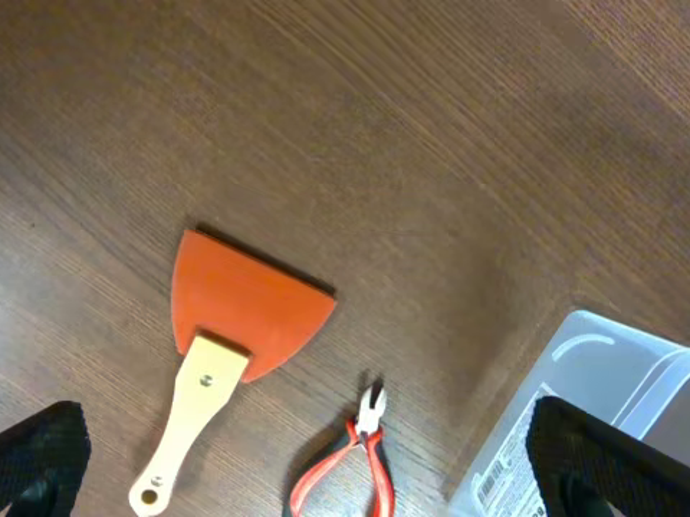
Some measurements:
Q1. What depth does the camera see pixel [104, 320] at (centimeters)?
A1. roughly 27.6 cm

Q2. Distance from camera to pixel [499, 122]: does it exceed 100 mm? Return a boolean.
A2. true

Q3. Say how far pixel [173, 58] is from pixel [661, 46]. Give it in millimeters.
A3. roughly 273 mm

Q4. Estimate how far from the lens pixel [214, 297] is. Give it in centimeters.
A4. roughly 27.0 cm

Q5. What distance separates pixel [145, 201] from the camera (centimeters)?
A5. roughly 26.5 cm

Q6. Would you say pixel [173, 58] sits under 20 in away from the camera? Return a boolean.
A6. true

